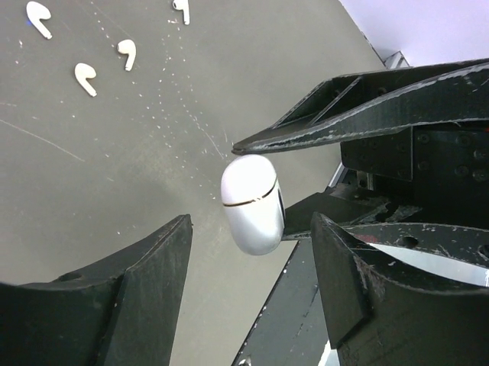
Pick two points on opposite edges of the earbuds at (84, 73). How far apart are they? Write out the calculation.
Real span ≈ 2.7 cm
Opposite edges: (84, 63), (85, 90)
Span in the image = √((85 − 84)² + (90 − 63)²) = 27 px
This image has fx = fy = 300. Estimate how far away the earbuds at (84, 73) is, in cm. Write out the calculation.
Depth = focal length × real span / span in the image = 300 × 2.7 / 27 = 30.0 cm
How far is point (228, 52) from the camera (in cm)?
39.8
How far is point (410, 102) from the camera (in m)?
0.123
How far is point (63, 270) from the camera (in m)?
0.265
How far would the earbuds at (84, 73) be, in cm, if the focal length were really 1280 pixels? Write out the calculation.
Depth = focal length × real span / span in the image = 1280 × 2.7 / 27 = 128.0 cm
